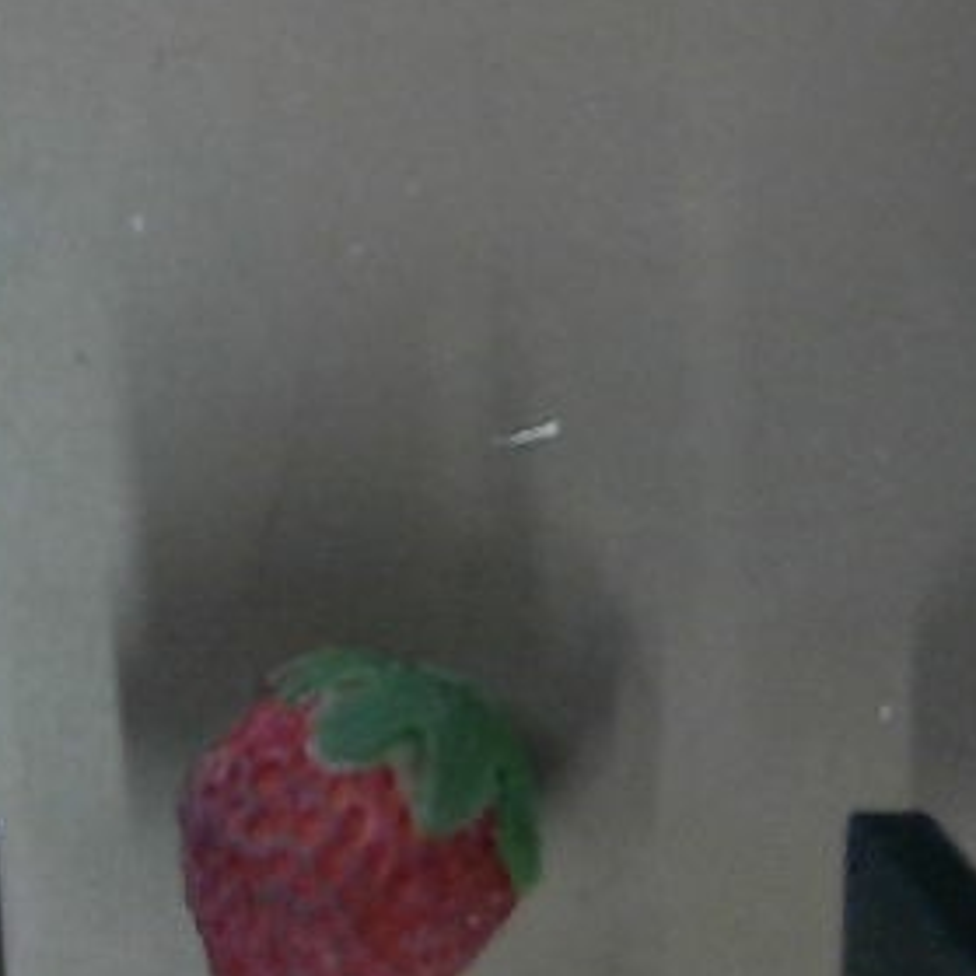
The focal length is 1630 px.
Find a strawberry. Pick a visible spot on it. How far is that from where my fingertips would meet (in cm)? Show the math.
Where the fingertips would meet: at (415, 878), depth ≈ 16.0 cm
Strawberry: at (362, 820), depth ≈ 14.0 cm
Forward = object depth - fingertip depth = 14.0 - 16.0 = -2.0 cm
Right of the fingertips ≈ -0.6 cm
Down from the fingertips ≈ -1.2 cm
Distance = √(forward² + right² + down²) = √((-2.0)² + (-0.6)² + (-1.2)²) = 2.4 cm
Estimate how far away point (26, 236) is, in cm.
15.7
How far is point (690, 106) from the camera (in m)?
0.15
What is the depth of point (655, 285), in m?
0.16
